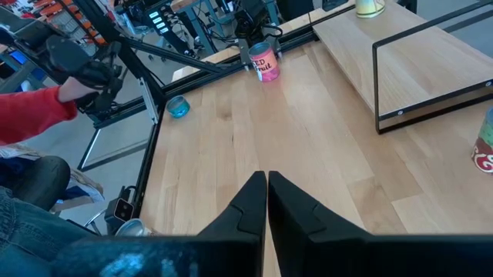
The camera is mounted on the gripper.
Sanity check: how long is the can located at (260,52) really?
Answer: 10.4 centimeters.
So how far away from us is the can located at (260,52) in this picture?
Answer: 64.2 centimeters.
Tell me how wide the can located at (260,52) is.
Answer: 6.2 centimeters.
